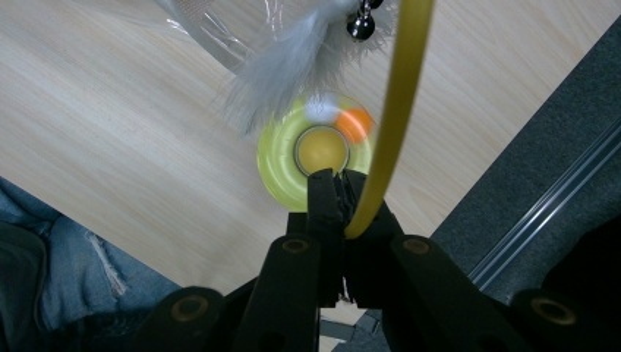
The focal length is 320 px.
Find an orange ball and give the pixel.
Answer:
[355, 123]

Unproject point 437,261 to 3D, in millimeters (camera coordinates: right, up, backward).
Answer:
(27, -18, -66)

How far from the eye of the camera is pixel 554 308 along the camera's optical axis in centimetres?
5.7

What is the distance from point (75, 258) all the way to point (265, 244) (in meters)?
0.243

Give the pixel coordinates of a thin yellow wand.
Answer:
(399, 96)

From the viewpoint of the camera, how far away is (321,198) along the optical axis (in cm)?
9.6

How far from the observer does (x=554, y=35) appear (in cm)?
33.2

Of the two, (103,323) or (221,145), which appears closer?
(221,145)

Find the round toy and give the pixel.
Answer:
(283, 156)

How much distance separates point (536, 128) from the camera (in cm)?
98.9

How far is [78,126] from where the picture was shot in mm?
330

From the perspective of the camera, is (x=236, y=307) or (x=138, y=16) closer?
(x=236, y=307)

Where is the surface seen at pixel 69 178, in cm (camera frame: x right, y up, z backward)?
(-26.0, -0.3, -34.1)

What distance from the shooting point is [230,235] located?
36.2cm

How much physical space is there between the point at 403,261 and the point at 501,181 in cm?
113.4

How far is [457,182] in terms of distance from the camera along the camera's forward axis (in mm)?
361

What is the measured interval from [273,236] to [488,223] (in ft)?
3.116

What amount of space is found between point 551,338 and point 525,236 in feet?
4.083

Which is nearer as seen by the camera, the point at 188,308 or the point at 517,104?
the point at 188,308

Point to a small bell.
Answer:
(362, 24)

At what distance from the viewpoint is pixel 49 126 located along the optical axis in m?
0.329
